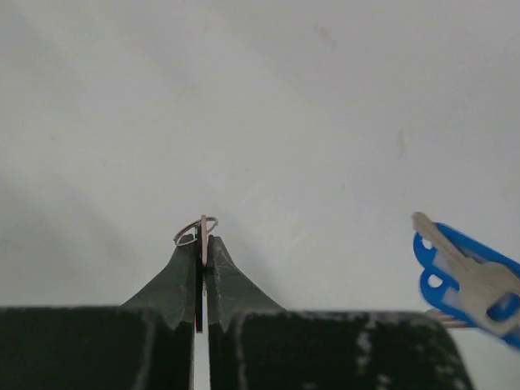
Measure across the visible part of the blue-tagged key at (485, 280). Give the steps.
True size ≈ 7.2 cm
Edge pixels: (462, 324), (500, 253)
Size in pixels = √((500 − 462)² + (324 − 253)²) = 81 px
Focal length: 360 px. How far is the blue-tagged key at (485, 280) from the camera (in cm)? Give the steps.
Depth = focal length × true size / size in pixels = 360 × 7.2 / 81 = 32.0 cm
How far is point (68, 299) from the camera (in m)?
0.27
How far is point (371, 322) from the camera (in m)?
0.03
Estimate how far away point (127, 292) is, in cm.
27.2
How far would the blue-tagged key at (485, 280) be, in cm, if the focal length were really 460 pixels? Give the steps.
Depth = focal length × true size / size in pixels = 460 × 7.2 / 81 = 40.9 cm
